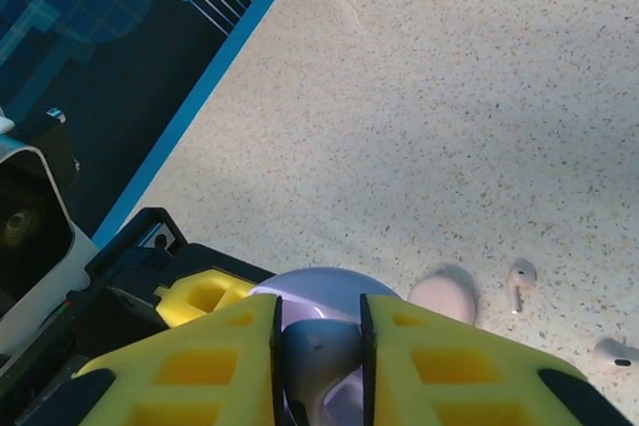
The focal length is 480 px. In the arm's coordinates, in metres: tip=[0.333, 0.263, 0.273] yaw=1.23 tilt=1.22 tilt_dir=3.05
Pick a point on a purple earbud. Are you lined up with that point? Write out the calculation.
Purple earbud: at (319, 363)
Going straight down, the gripper lands at: (322, 319)
Gap right in the picture: about 0.002 m
Gap up in the picture: about -0.009 m
Picture right, in the arm's axes = (cos(yaw), sin(yaw)) = (cos(1.23), sin(1.23)) = (0.334, 0.942)
Picture up, in the arm's axes = (-sin(yaw), cos(yaw)) = (-0.942, 0.334)
Move = gap right * picture right + gap up * picture up = 0.002 * (0.334, 0.942) + (-0.009) * (-0.942, 0.334) = (0.009, -0.001) m
Target = tip + move = (0.333, 0.263) + (0.009, -0.001) = (0.342, 0.262) m
Length of the move = sqrt(0.009^2 + (-0.001)^2) = 0.009 m
Lined up (within 0.02 m)? 0.009 < 0.02, so yes
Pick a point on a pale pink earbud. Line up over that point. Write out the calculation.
Pale pink earbud: at (519, 284)
Going straight down, the gripper lands at: (322, 319)
Gap right in the picture: about -0.008 m (measured parallel to the ground, though from here the point appears right of the landing spot)
Gap up in the picture: about 0.096 m
Picture right, in the arm's axes = (cos(yaw), sin(yaw)) = (cos(1.23), sin(1.23)) = (0.334, 0.942)
Picture up, in the arm's axes = (-sin(yaw), cos(yaw)) = (-0.942, 0.334)
Move = gap right * picture right + gap up * picture up = -0.008 * (0.334, 0.942) + 0.096 * (-0.942, 0.334) = (-0.093, 0.025) m
Target = tip + move = (0.333, 0.263) + (-0.093, 0.025) = (0.240, 0.288) m
Length of the move = sqrt((-0.093)^2 + 0.025^2) = 0.096 m
Lined up to begin with (within 0.02 m)? 0.096 >= 0.02, so no
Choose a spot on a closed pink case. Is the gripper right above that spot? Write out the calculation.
Closed pink case: at (446, 296)
Going straight down, the gripper lands at: (322, 319)
Gap right in the picture: about -0.055 m (measured parallel to the ground, though from here the point appears right of the landing spot)
Gap up in the picture: about 0.094 m
Picture right, in the arm's axes = (cos(yaw), sin(yaw)) = (cos(1.23), sin(1.23)) = (0.334, 0.942)
Picture up, in the arm's axes = (-sin(yaw), cos(yaw)) = (-0.942, 0.334)
Move = gap right * picture right + gap up * picture up = -0.055 * (0.334, 0.942) + 0.094 * (-0.942, 0.334) = (-0.107, -0.020) m
Target = tip + move = (0.333, 0.263) + (-0.107, -0.020) = (0.226, 0.243) m
Length of the move = sqrt((-0.107)^2 + (-0.020)^2) = 0.109 m
Lined up (within 0.02 m)? 0.109 >= 0.02, so no
